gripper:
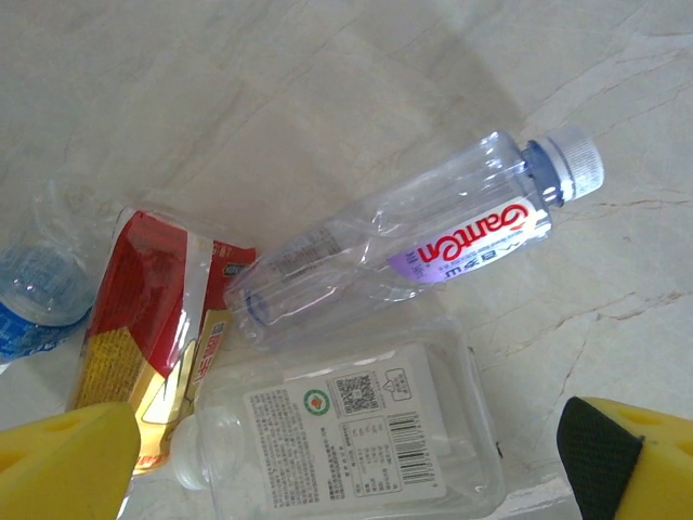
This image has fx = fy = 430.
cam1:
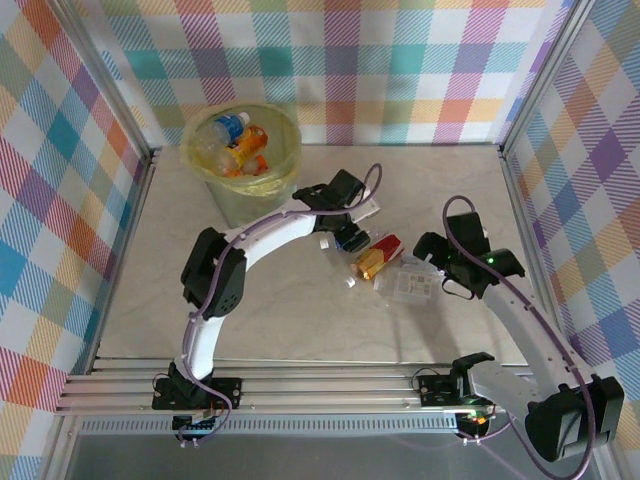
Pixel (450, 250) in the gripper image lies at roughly 7.1 in from the camera.
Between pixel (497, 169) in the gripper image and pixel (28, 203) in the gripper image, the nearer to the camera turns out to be pixel (497, 169) in the gripper image.
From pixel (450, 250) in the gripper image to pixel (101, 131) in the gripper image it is 10.7 in.
